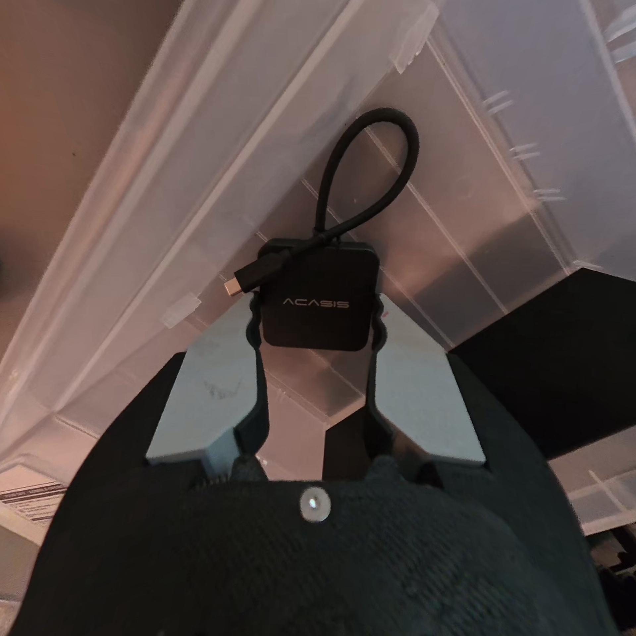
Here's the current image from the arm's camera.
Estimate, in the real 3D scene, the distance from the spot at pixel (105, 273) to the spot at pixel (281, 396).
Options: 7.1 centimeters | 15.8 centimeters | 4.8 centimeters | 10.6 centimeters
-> 15.8 centimeters
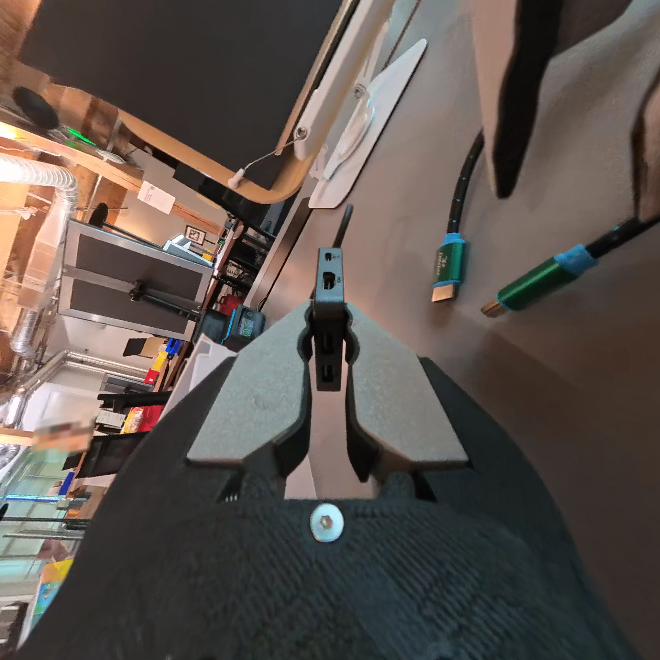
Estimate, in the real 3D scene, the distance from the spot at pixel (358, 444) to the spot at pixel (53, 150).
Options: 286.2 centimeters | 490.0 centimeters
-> 490.0 centimeters
